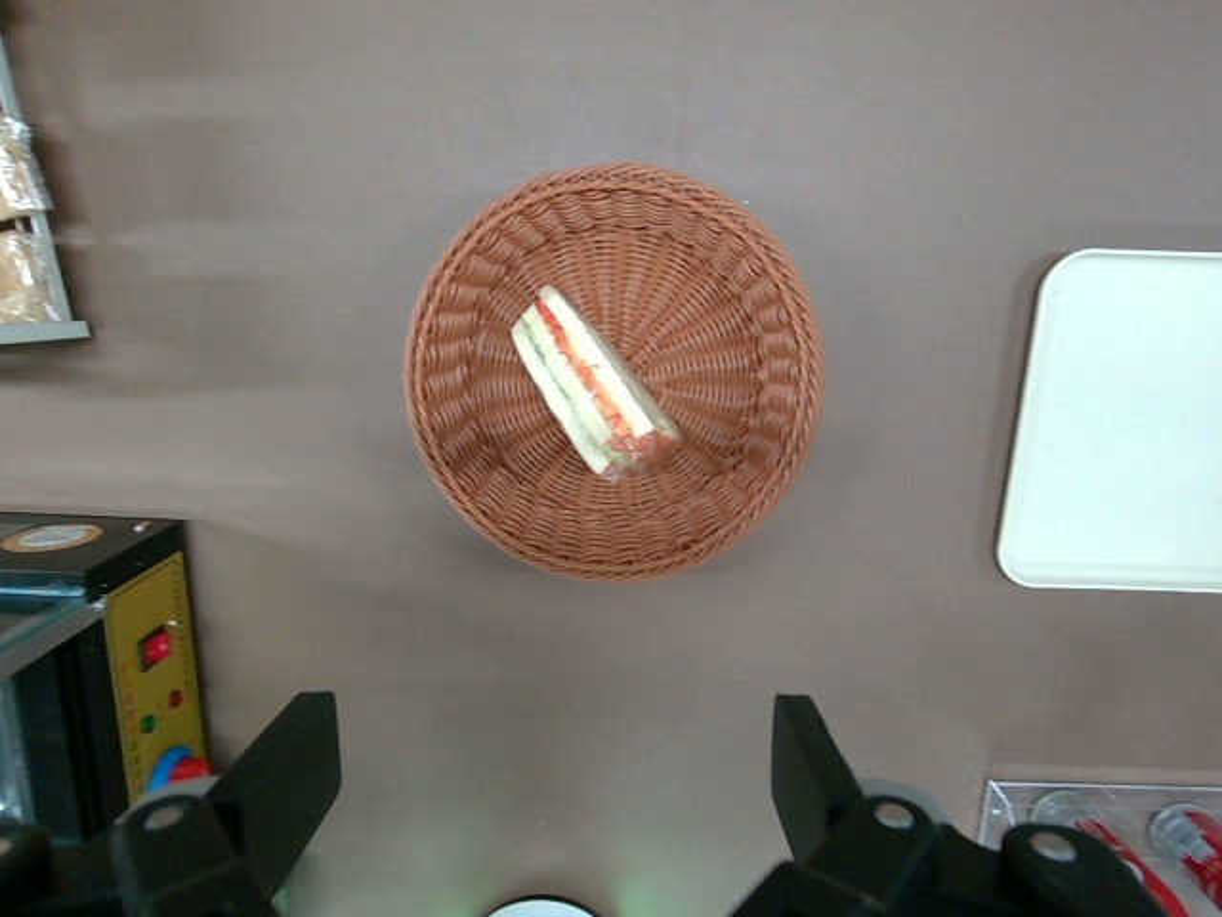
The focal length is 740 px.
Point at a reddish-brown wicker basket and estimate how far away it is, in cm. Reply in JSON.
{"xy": [690, 287], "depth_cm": 54.6}
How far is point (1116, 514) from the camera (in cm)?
59.3
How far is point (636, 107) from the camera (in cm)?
53.2
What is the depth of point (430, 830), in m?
0.682
